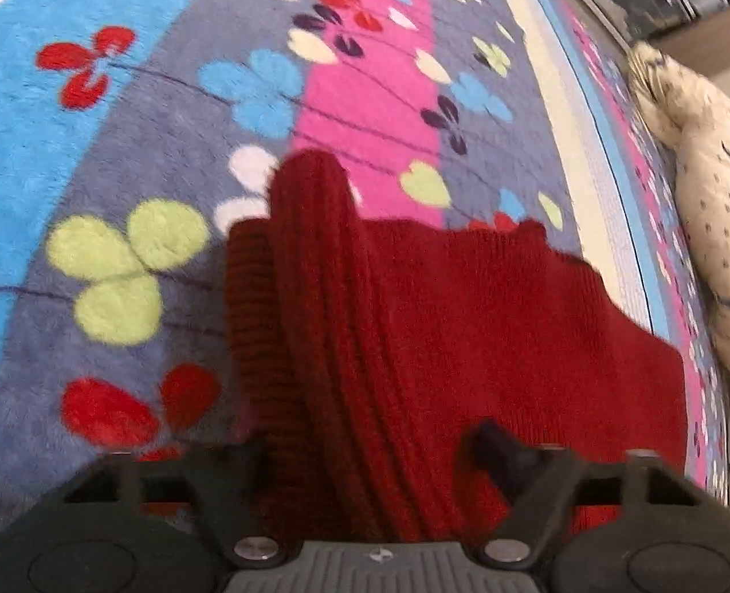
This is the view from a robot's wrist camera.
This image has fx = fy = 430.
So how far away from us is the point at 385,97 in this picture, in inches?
Looks like 11.9 inches.

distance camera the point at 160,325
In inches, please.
Somewhere near 6.2 inches.

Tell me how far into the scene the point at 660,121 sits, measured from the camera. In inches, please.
Roughly 46.9 inches from the viewpoint.

